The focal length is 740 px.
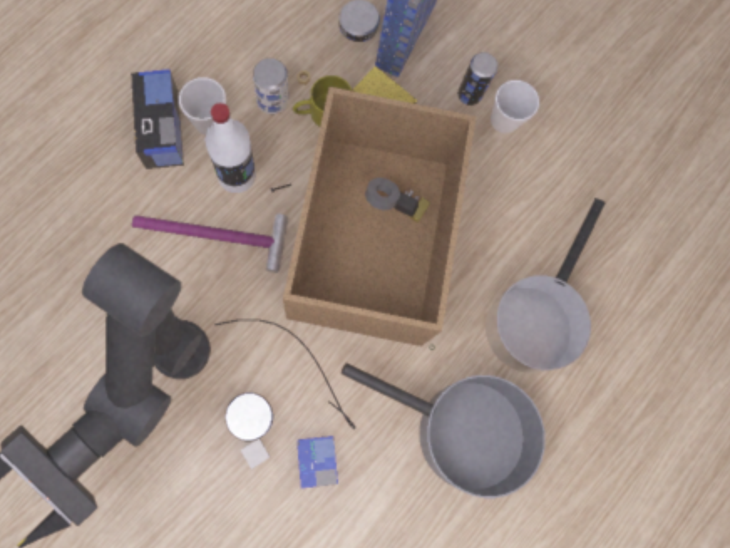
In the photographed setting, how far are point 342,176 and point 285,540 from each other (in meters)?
0.681

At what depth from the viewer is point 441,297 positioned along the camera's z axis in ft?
3.938

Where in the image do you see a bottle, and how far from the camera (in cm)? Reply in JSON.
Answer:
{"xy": [230, 151], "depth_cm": 124.0}

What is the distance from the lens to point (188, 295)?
4.550 ft

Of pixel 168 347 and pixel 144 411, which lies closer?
pixel 144 411

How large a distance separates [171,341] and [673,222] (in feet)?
3.316

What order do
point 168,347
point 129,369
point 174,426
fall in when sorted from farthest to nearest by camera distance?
point 174,426, point 168,347, point 129,369

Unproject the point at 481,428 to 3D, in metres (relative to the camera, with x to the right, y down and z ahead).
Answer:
(0.213, 0.281, 1.376)

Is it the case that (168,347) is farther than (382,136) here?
No

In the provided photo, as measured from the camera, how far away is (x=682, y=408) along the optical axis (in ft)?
4.652

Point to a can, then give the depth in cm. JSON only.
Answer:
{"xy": [478, 77], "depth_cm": 139.4}

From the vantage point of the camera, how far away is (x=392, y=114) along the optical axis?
1301mm

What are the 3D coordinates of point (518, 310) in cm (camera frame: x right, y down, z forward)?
(29.3, 7.0, 142.7)

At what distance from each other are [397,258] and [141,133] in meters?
0.541

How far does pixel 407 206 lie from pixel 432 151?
128 millimetres

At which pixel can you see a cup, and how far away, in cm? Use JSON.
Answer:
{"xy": [201, 101], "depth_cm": 143.5}

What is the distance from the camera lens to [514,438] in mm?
1378

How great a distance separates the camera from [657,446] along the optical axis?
1.399 metres

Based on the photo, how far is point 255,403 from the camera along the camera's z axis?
132.2cm

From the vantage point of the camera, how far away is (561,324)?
1.429 m
